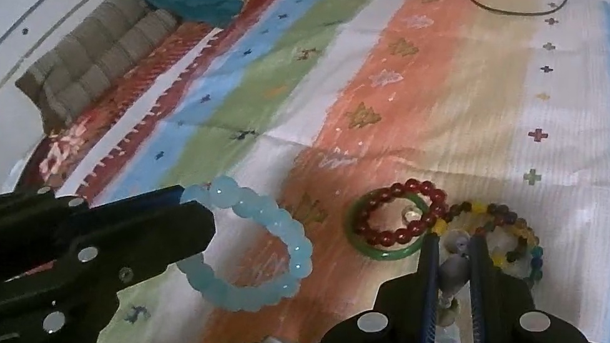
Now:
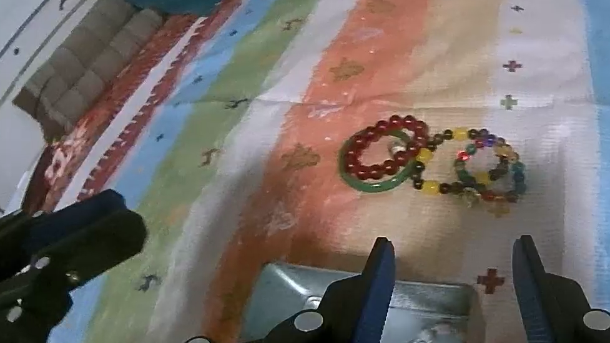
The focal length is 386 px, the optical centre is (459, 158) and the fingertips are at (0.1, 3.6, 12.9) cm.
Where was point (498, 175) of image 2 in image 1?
[515, 257]
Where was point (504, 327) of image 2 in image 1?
out of view
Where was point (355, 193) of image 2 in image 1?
[363, 259]
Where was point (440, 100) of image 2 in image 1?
[460, 165]
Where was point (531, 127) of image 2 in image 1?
[553, 208]
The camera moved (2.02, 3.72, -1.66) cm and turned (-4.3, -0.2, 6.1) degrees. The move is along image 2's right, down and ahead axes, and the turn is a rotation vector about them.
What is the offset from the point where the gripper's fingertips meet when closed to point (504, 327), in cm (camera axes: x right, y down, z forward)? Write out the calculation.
Match in image 1: out of view, so can't triangulate
Depth ~ 24.1 cm
Right of the camera ~ 3.0 cm
Down from the camera ~ 11.4 cm
Offset = (right, down, depth) - fingertips = (3.0, 11.4, 24.1) - (0.1, 3.6, 12.9) = (2.9, 7.8, 11.2) cm
Between the fingers? no
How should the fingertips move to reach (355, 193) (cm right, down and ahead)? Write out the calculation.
Match in image 1: (363, 259)
Lens distortion: too large to triangulate
Depth ~ 31.9 cm
Right of the camera ~ -8.9 cm
Down from the camera ~ 3.0 cm
Offset = (right, down, depth) - fingertips = (-8.9, 3.0, 31.9) - (0.1, 3.6, 12.9) = (-9.0, -0.6, 19.0) cm
Between the fingers? no
